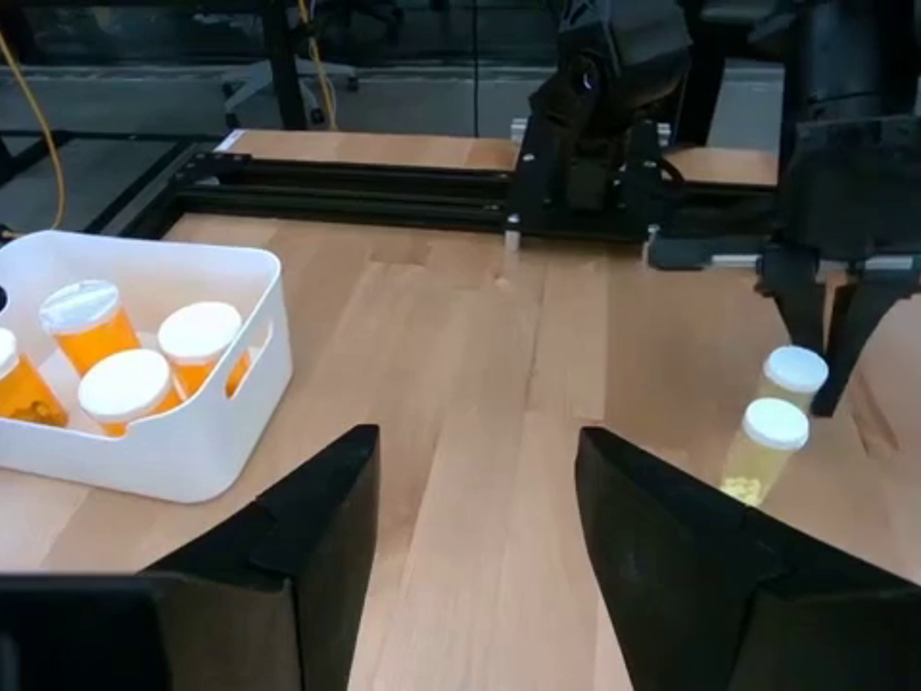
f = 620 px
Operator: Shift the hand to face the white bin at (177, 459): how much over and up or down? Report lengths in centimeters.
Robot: left 13.5 centimetres; down 10.2 centimetres
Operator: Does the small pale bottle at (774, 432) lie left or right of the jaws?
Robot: right
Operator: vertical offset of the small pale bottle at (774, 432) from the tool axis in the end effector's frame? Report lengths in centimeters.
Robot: down 7.5 centimetres
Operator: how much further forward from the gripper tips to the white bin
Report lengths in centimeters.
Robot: approx. 17.8 centimetres
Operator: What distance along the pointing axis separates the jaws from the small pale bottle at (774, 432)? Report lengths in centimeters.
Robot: approx. 15.4 centimetres
